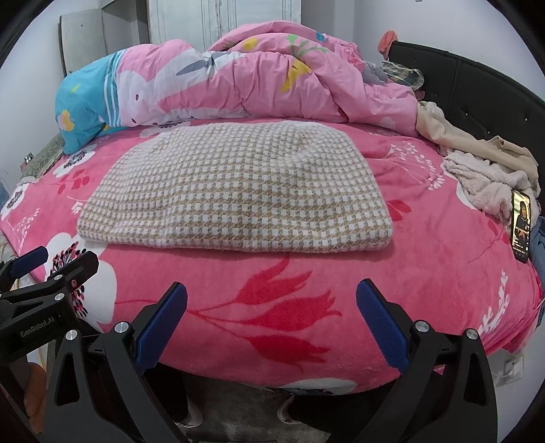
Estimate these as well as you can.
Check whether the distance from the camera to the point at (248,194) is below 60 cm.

yes

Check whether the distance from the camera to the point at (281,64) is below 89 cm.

yes

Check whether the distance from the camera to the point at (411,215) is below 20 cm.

no

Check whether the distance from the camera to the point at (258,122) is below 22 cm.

no

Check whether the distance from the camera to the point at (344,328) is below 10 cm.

no

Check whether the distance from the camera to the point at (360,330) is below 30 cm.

yes

